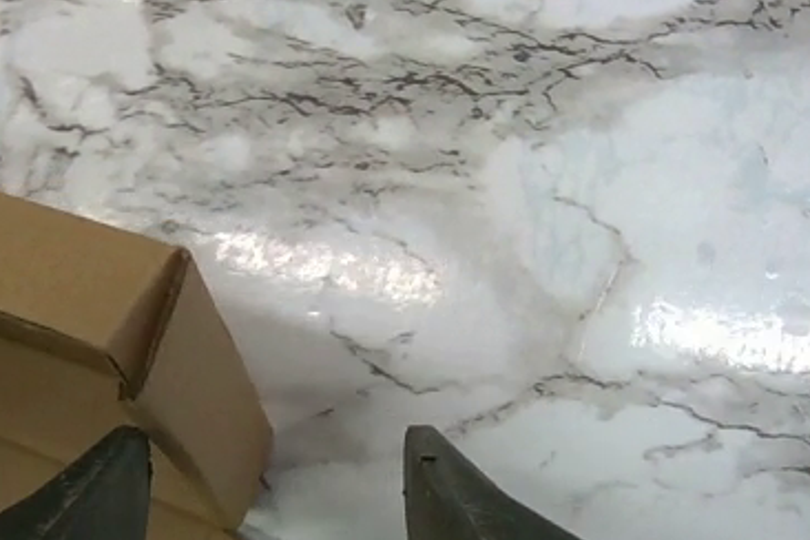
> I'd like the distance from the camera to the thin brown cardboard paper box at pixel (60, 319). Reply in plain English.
Its depth is about 5.2 inches.
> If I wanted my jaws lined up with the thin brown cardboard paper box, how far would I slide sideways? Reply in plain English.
Best guess: 1.2 inches left.
